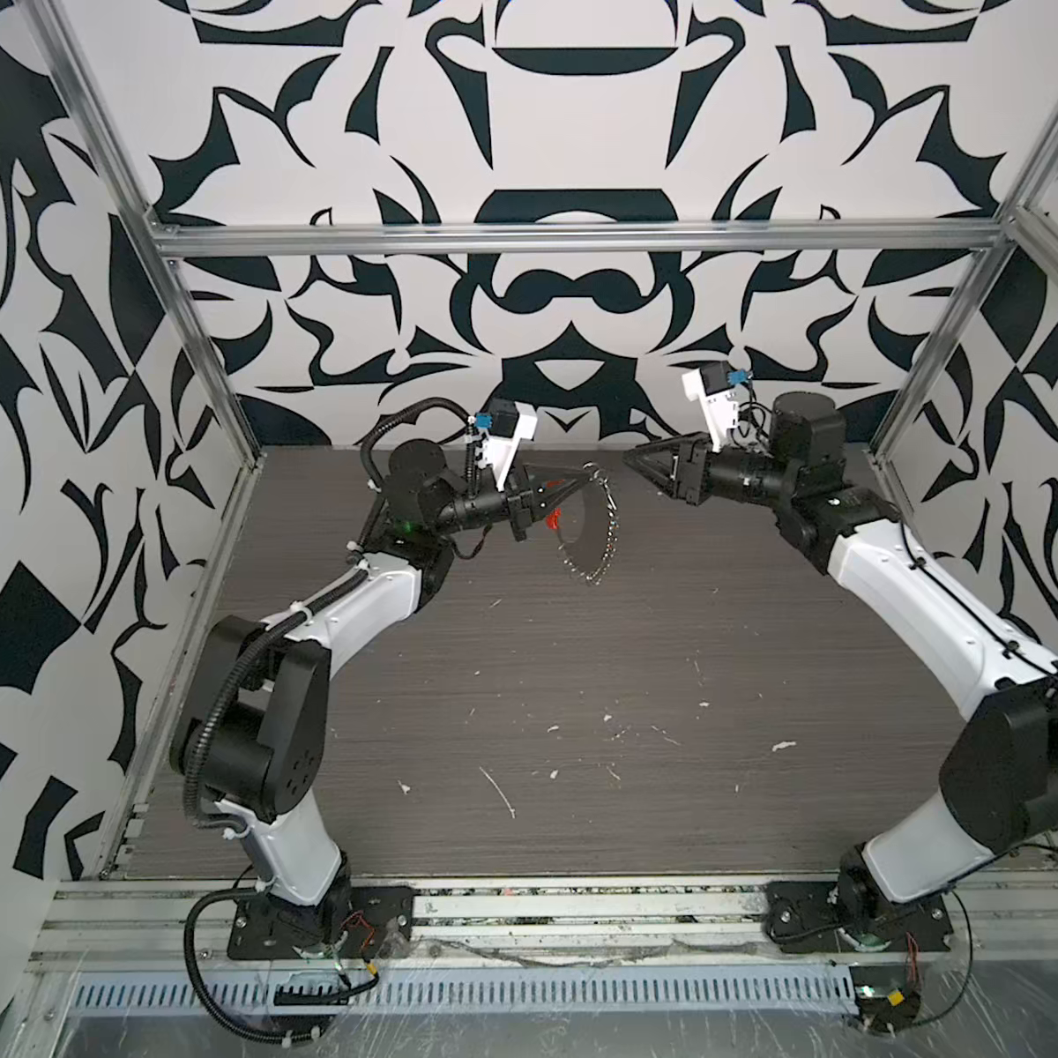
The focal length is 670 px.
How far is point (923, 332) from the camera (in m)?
1.103
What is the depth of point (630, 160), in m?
0.895
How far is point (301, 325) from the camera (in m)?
1.087
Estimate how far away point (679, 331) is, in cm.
110.5
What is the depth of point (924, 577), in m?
0.540
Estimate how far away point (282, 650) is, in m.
0.512
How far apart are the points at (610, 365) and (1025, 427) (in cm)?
61.4
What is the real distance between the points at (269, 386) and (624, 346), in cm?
62.9
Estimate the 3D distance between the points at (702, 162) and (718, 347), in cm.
30.6
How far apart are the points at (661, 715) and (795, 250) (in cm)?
71.1
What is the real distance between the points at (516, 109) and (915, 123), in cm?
51.6
